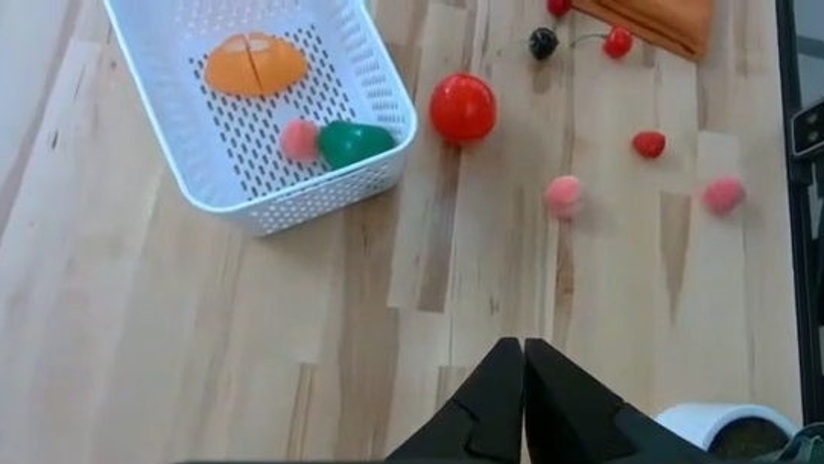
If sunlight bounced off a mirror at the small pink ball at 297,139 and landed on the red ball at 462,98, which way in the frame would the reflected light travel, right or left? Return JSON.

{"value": "right"}

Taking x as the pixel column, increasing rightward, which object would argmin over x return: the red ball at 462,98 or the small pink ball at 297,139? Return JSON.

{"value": "the small pink ball"}

